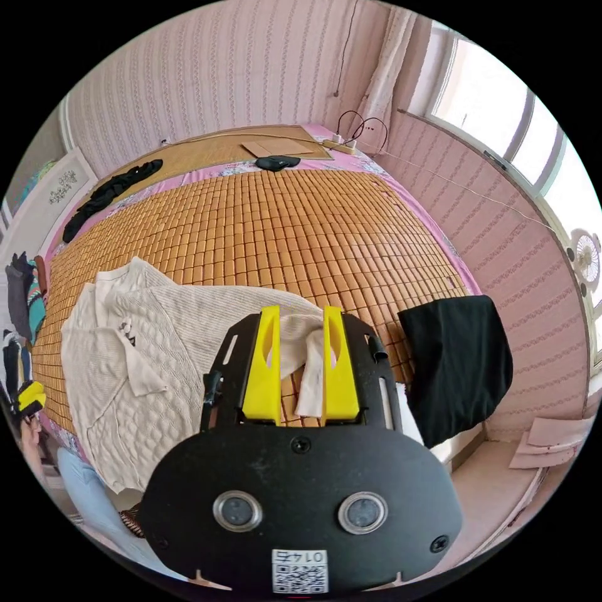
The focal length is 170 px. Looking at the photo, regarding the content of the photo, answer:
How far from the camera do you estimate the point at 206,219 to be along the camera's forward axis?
1.231 feet

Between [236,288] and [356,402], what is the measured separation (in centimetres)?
27.0

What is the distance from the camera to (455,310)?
0.247m

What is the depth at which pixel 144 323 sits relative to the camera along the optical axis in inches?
9.76

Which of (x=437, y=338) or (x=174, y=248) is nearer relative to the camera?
(x=437, y=338)

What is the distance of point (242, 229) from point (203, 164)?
1.866 ft

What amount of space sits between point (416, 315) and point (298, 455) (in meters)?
0.291

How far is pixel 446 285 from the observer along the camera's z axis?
1.143ft

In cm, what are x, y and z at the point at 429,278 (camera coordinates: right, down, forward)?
(30.9, -7.1, 35.1)

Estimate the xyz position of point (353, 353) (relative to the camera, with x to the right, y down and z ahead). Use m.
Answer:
(0.025, 0.022, 0.081)

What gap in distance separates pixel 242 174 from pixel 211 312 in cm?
51.6

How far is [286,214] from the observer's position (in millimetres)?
391

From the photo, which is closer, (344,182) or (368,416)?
(368,416)

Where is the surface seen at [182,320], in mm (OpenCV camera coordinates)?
(-207, 21, 262)

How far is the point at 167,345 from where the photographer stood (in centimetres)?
24.2

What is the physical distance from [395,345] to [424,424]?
5.61 inches

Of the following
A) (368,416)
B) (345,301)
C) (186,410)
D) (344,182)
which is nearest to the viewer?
(368,416)

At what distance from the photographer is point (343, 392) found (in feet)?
0.212

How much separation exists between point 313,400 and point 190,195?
0.650m

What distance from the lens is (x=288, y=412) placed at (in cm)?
22.4

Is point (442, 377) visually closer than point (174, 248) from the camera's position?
Yes

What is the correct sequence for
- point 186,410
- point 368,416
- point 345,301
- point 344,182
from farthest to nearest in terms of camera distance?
point 344,182 → point 345,301 → point 186,410 → point 368,416

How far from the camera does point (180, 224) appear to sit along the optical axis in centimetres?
36.8
